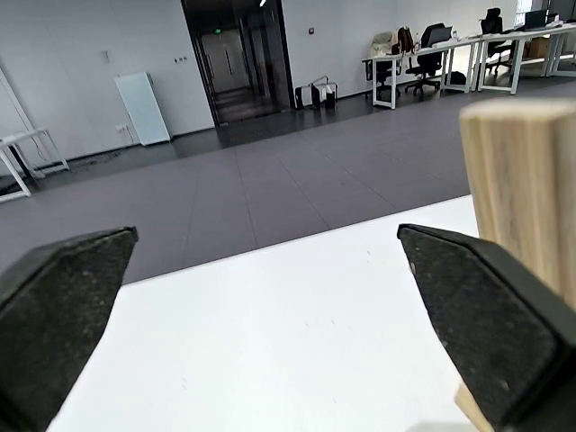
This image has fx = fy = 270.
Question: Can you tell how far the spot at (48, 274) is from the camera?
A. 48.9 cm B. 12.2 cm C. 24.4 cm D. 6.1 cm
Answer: D

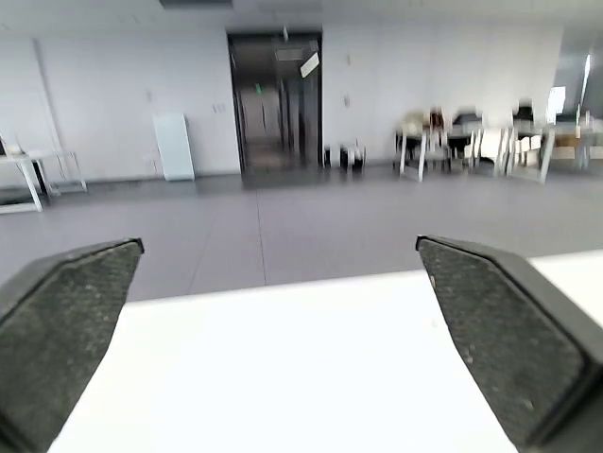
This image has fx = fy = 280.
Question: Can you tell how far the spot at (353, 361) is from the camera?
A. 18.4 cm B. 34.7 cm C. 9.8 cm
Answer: B

